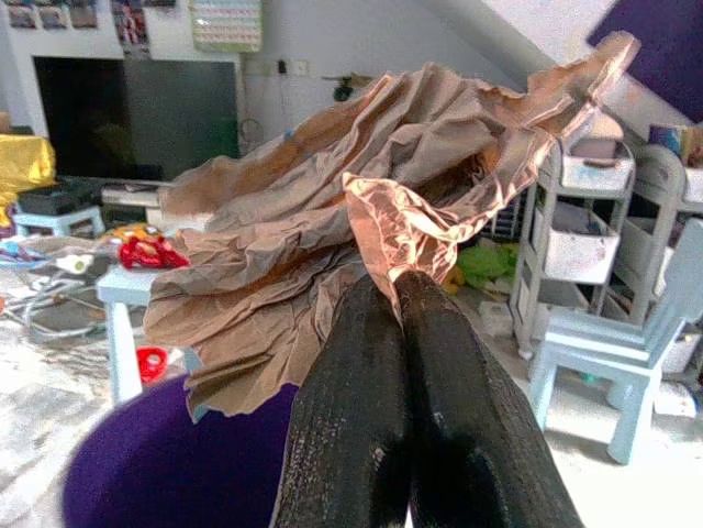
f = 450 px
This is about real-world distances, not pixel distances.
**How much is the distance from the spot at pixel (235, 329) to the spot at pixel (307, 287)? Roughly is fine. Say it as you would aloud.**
two centimetres

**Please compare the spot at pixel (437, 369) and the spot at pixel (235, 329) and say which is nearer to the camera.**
the spot at pixel (437, 369)

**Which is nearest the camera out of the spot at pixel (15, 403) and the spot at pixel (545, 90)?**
the spot at pixel (545, 90)

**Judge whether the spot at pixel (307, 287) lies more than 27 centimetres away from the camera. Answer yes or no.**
no

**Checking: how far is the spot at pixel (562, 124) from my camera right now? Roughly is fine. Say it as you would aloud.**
eleven centimetres

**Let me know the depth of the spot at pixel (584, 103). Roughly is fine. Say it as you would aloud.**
eleven centimetres

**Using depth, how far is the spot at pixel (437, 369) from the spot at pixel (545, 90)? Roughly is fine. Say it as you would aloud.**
nine centimetres

